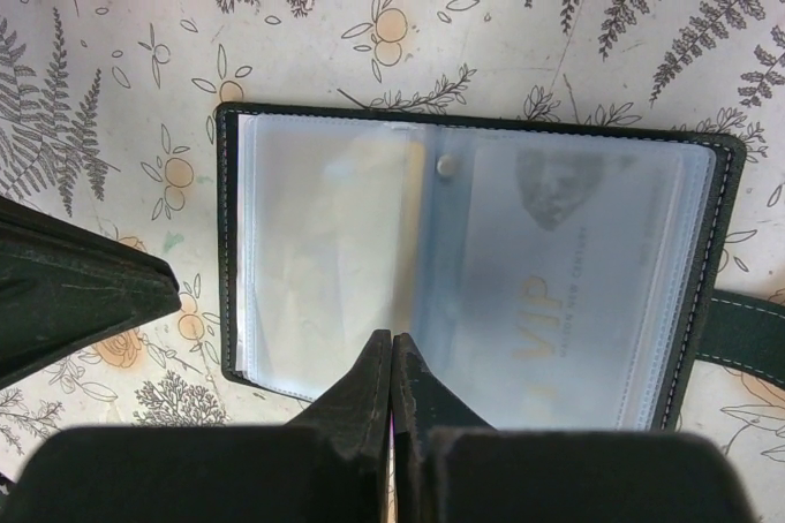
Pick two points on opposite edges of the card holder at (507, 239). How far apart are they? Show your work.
Real span ≈ 15.7 cm
Edge pixels: (219, 254), (712, 287)
Span in pixels = √((712 - 219)² + (287 - 254)²) = 494 px
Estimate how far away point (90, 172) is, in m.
0.20
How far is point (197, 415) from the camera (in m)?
0.21
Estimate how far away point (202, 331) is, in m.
0.20
